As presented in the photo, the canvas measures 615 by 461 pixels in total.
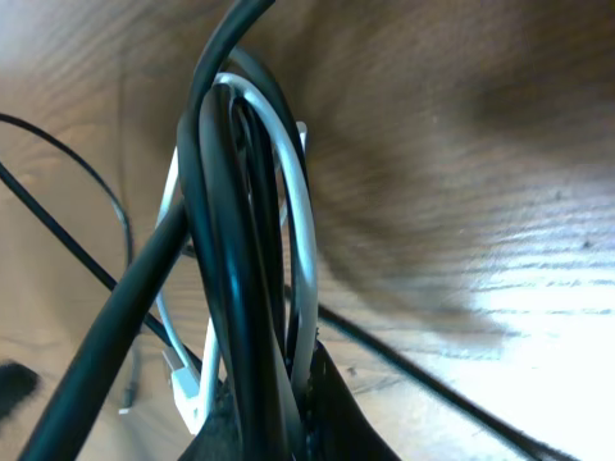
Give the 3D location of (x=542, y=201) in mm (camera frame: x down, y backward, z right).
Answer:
(-9, -136, 73)

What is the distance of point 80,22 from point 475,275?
0.305m

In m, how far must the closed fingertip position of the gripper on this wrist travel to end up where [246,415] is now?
0.033

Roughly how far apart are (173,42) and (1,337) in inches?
27.45

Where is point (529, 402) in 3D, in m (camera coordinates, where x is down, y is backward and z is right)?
(0.061, -0.153, 0.078)

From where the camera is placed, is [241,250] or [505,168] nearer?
[241,250]

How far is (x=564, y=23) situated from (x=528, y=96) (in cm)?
2.0

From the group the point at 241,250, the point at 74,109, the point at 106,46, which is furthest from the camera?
the point at 74,109

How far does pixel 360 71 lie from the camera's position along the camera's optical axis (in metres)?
0.163

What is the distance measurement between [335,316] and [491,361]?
6.9cm

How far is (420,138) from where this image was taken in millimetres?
155

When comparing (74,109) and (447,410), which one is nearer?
(447,410)

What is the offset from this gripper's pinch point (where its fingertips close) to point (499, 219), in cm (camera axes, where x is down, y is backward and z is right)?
(-3.8, -5.1, 7.3)

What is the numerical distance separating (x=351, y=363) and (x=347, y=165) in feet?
0.306

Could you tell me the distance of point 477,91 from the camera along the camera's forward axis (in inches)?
5.50

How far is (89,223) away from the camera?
349 millimetres

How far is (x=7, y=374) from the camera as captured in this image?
0.392ft

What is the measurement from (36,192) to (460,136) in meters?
0.430

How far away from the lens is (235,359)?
0.065 metres

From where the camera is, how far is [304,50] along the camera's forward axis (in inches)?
6.93

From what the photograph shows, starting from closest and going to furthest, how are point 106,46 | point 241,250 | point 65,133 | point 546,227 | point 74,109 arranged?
point 241,250
point 546,227
point 106,46
point 74,109
point 65,133

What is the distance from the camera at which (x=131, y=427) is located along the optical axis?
395 millimetres

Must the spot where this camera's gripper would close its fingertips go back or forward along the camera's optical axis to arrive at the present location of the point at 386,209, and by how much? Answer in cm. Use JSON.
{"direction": "forward", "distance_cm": 7.5}

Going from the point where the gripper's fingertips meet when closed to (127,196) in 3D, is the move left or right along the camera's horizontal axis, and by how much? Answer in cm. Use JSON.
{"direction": "left", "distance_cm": 12.4}

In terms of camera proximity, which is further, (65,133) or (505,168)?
(65,133)

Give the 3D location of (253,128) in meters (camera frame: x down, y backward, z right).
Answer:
(-0.026, -0.107, -0.014)

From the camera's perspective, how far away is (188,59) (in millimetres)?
220
